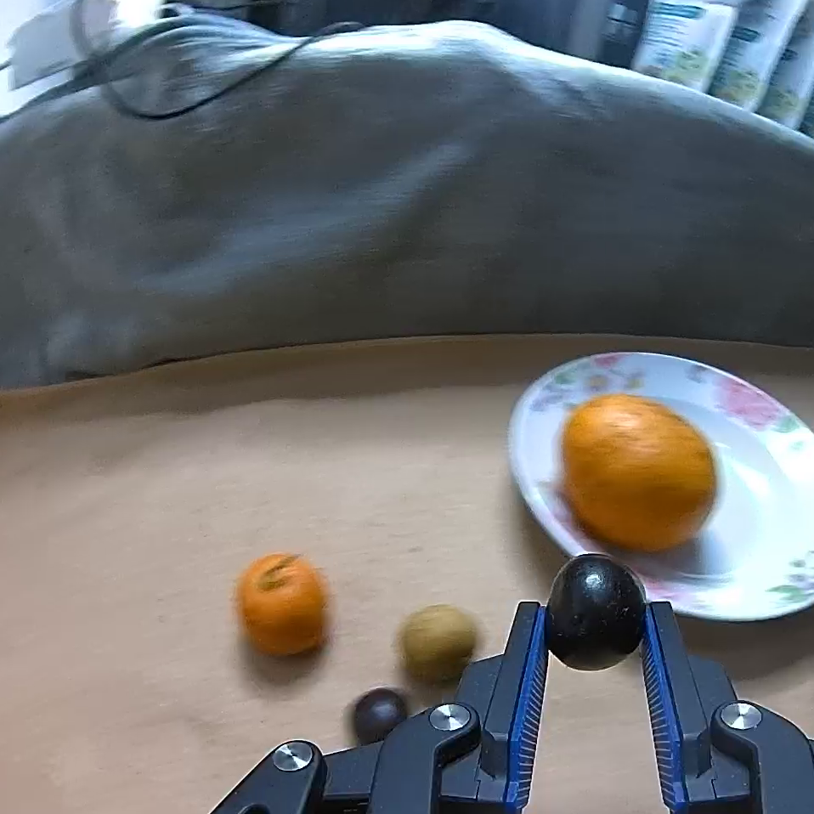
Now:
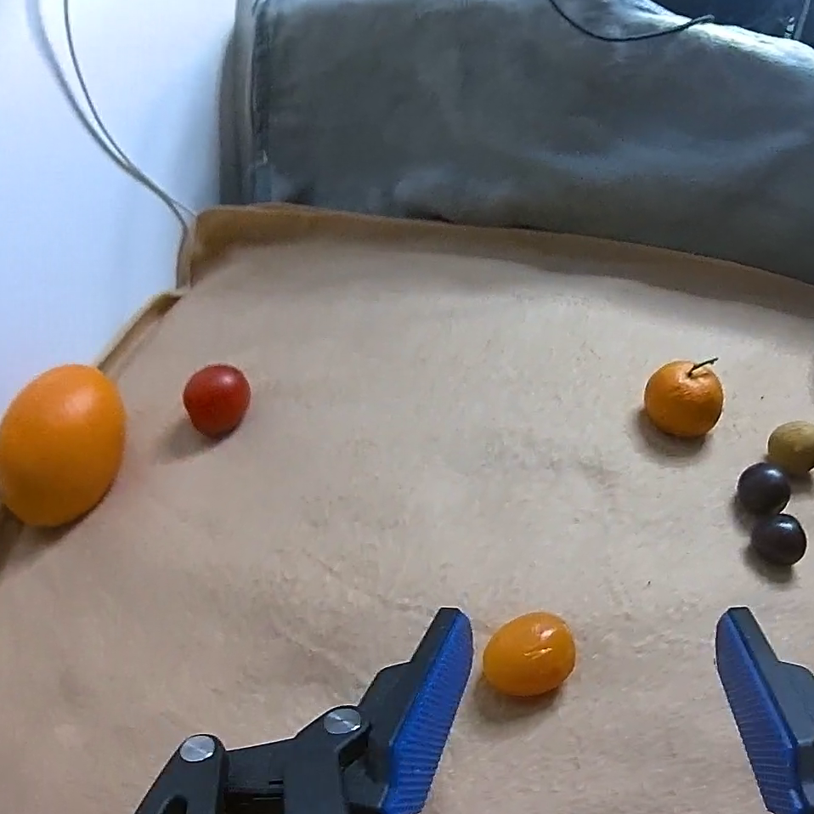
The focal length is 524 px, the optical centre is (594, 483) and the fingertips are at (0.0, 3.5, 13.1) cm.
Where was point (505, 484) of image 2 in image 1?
[121, 751]
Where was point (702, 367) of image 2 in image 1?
[284, 568]
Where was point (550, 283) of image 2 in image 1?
[184, 434]
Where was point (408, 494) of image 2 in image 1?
[55, 770]
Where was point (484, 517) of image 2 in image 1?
[109, 794]
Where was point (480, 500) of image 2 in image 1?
[104, 773]
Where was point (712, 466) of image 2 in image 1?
[327, 688]
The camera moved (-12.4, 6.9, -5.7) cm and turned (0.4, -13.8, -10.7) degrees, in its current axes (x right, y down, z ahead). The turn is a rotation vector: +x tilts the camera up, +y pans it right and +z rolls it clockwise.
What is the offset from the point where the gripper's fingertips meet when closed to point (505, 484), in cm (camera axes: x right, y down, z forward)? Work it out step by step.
Same point in image 1: (121, 751)
Lens distortion: too large to triangulate
Depth by eye ≈ 20.8 cm
Right of the camera = (x - centre x) × depth / focal length = (505 - 594) × 20.8 / 524 = -3.5 cm
Down from the camera = (y - centre y) × depth / focal length = (484 - 483) × 20.8 / 524 = 0.0 cm
From the fingertips = (right, down, depth) - fingertips = (-3.5, 0.0, 20.8) - (0.0, 3.5, 13.1) = (-3.5, -3.5, 7.7) cm
Between the fingers? no
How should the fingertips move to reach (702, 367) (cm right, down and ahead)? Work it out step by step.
Same point in image 1: (284, 568)
Lens distortion: too large to triangulate
Depth by eye ≈ 24.0 cm
Right of the camera ≈ 5.1 cm
Down from the camera ≈ -5.5 cm
From the fingertips = (right, down, depth) - fingertips = (5.1, -5.5, 24.0) - (0.0, 3.5, 13.1) = (5.1, -9.0, 10.9) cm
Between the fingers? no
